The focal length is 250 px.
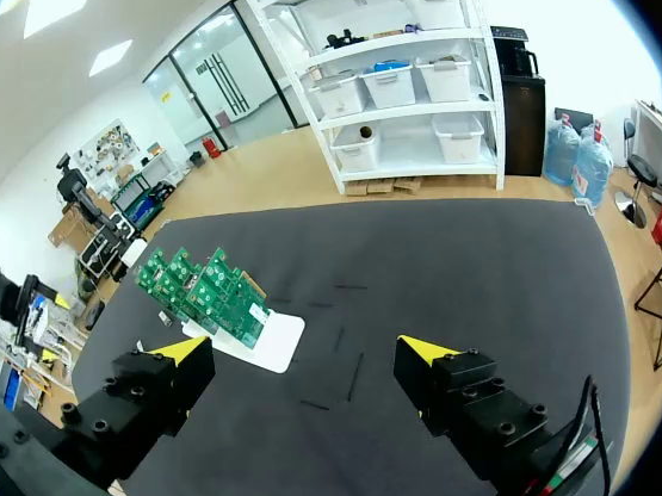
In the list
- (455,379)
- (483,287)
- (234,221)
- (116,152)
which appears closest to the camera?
(455,379)

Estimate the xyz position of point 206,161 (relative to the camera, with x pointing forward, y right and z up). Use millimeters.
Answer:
(4185, -2335, 1669)

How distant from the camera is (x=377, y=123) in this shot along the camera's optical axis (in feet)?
5.067

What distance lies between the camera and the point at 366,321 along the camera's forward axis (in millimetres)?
292

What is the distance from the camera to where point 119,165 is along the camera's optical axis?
122.54 inches

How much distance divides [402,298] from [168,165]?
528.6cm

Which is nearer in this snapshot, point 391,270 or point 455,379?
point 455,379

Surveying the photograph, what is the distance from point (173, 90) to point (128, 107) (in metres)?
1.015

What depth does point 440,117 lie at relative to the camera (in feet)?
4.480

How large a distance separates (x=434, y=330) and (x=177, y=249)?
2.081 ft

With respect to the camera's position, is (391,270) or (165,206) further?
(165,206)

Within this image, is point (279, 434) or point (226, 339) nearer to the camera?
point (279, 434)

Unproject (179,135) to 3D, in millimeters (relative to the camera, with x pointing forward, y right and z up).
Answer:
(4254, -3165, 2432)

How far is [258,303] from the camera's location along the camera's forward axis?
300 mm

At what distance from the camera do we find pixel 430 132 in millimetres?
1671

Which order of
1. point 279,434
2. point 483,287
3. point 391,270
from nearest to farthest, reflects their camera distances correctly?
1. point 279,434
2. point 483,287
3. point 391,270

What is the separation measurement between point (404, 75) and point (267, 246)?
117.7 centimetres

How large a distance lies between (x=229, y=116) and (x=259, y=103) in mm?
699

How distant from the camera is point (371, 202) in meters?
0.444

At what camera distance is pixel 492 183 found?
139.5cm

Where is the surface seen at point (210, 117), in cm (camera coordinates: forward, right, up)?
(364.0, -207.7, 232.9)

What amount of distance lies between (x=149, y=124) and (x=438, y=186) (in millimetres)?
5192

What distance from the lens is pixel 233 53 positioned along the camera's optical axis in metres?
2.610
